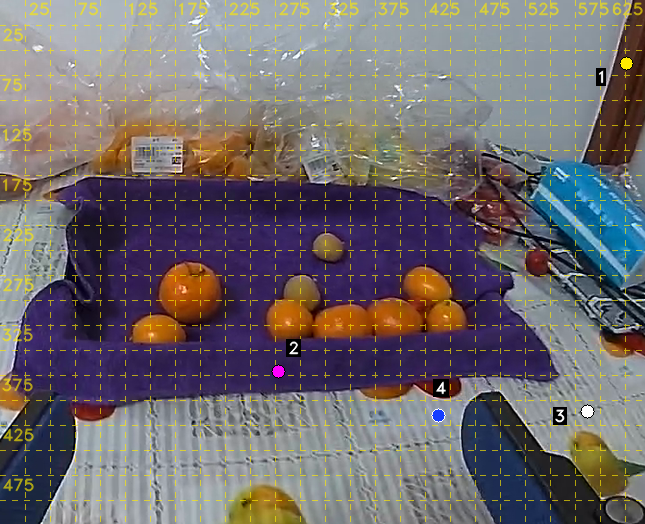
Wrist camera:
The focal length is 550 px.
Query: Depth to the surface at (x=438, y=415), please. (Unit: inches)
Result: approx. 14.4in
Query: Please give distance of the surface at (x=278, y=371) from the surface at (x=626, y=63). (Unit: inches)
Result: approx. 27.6in
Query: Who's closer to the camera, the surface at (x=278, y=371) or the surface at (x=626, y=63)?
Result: the surface at (x=278, y=371)
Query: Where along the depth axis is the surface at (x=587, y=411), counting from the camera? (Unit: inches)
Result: approx. 15.4in
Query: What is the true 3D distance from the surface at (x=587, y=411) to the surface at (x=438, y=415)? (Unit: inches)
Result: approx. 5.3in
